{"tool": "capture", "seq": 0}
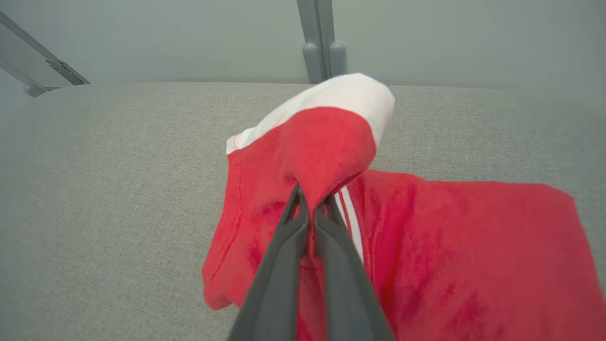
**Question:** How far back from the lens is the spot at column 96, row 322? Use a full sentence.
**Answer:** From the lens, the spot at column 96, row 322 is about 21.5 cm away.

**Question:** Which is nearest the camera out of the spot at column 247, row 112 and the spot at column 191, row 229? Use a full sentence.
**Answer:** Of the spot at column 247, row 112 and the spot at column 191, row 229, nearest the camera position is the spot at column 191, row 229.

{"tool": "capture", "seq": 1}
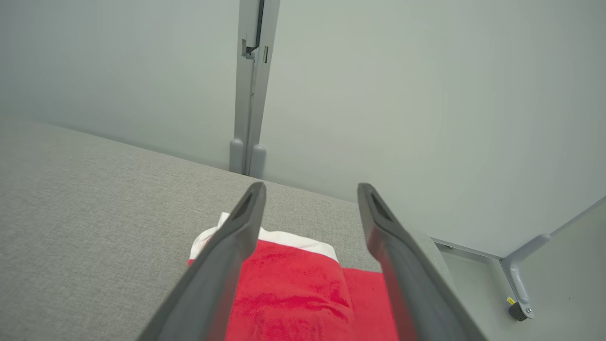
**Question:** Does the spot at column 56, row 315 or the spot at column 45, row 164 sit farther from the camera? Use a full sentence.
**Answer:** Of the spot at column 56, row 315 and the spot at column 45, row 164, the more distant from the viewpoint is the spot at column 45, row 164.

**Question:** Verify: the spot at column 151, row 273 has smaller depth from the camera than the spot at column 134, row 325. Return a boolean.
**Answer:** False

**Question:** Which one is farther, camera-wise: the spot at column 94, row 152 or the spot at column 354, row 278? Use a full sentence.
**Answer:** Given the spot at column 94, row 152 and the spot at column 354, row 278, the farther one from the lens is the spot at column 94, row 152.

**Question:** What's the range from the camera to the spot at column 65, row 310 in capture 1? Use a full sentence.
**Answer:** Relative to the camera, the spot at column 65, row 310 in capture 1 sits at a depth of 18.9 cm.

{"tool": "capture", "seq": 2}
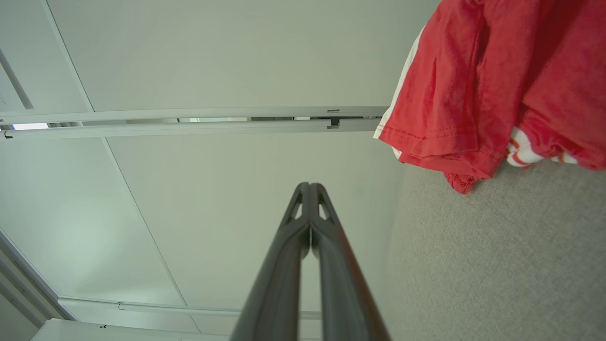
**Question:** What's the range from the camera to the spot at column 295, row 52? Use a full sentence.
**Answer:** From the lens, the spot at column 295, row 52 is about 36.6 cm away.

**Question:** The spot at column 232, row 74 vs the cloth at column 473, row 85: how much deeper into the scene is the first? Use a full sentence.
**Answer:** How much farther the spot at column 232, row 74 is than the cloth at column 473, row 85 from the camera: 25.4 cm.

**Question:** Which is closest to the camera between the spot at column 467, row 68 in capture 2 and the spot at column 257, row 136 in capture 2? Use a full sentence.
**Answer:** Between the spot at column 467, row 68 in capture 2 and the spot at column 257, row 136 in capture 2, the one more in the foreground is the spot at column 467, row 68 in capture 2.

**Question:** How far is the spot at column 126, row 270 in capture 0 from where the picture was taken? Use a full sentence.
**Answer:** Relative to the camera, the spot at column 126, row 270 in capture 0 sits at a depth of 22.8 cm.

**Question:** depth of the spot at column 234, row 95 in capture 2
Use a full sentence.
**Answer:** In camera coordinates, the spot at column 234, row 95 in capture 2 has a depth of 39.7 cm.

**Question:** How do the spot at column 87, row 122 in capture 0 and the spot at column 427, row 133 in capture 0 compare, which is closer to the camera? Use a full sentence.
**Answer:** Between the spot at column 87, row 122 in capture 0 and the spot at column 427, row 133 in capture 0, the one that comes first in depth is the spot at column 427, row 133 in capture 0.

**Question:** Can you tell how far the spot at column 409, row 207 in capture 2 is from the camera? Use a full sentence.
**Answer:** The depth of the spot at column 409, row 207 in capture 2 is 27.9 cm.

